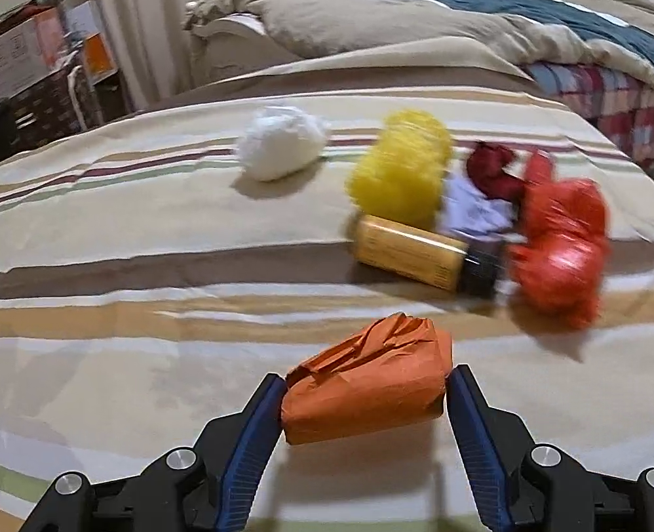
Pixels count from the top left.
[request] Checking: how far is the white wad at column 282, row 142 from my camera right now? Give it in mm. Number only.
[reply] 240
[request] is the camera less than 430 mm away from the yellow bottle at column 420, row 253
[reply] Yes.
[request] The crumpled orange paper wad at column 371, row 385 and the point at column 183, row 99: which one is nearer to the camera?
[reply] crumpled orange paper wad at column 371, row 385
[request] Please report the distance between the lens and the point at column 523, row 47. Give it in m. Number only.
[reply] 0.490
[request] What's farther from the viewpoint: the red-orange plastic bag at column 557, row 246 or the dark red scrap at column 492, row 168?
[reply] dark red scrap
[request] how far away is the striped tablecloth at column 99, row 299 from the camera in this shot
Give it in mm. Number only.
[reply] 196
